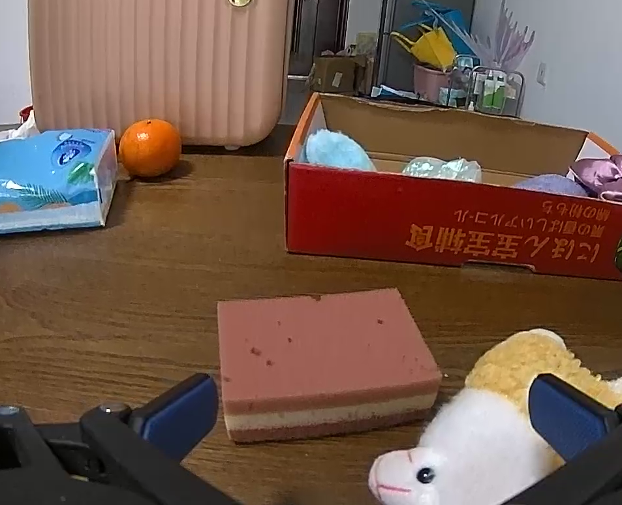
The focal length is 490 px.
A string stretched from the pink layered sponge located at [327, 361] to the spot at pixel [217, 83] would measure 37.0 cm.
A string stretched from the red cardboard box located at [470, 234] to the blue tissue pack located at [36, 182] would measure 34.1 cm.
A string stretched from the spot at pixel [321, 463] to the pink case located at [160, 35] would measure 44.2 cm.
